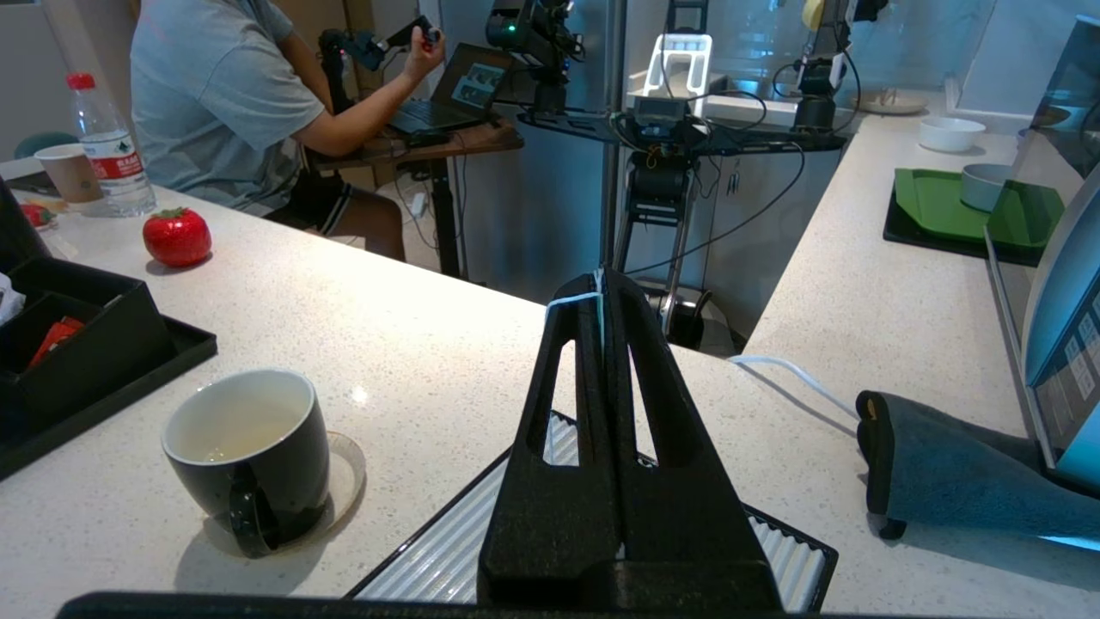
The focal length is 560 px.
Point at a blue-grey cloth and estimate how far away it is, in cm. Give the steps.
Location: (223, 100)
Edge pixels: (132, 107), (323, 107)
Size in pixels = 323 - 132 = 191 px
True size ≈ 40.5 cm
Distance from the camera = focal length * true size / size in pixels = 560 * 40.5 / 191 = 118.7 cm
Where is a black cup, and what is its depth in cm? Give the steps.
Location: (230, 431)
Edge pixels: (217, 382), (303, 534)
Size in pixels = sqrt((303 - 217)^2 + (534 - 382)^2) = 175 px
True size ≈ 12.0 cm
Distance from the camera = focal length * true size / size in pixels = 560 * 12.0 / 175 = 38.4 cm
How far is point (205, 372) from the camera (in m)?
0.55
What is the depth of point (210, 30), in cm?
110.2
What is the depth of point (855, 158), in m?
1.09
